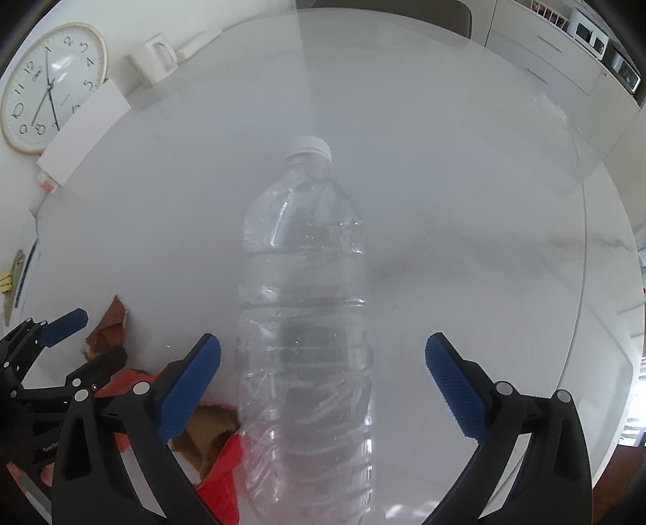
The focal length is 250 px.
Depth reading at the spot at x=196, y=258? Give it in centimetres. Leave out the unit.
16.3
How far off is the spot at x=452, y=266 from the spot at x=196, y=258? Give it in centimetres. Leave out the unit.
17.7
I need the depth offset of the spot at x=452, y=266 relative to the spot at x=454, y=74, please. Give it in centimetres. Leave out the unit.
-8.4
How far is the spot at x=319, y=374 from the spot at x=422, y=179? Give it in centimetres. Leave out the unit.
15.4
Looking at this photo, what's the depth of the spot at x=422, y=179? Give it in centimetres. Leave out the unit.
17.1
